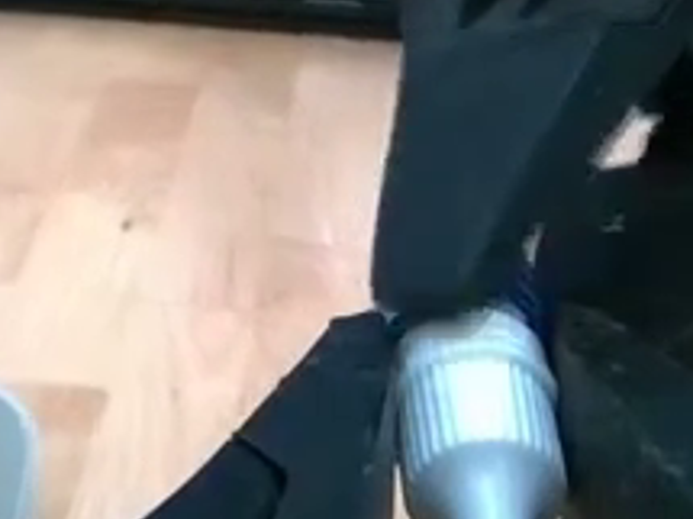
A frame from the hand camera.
| distance from camera to the point at column 98, row 236 | 434 millimeters. |
| the point at column 85, row 411 depth (from camera) | 359 millimeters. |
| camera distance difference the point at column 211, row 127 vs the point at column 675, row 201 | 362 millimeters. |
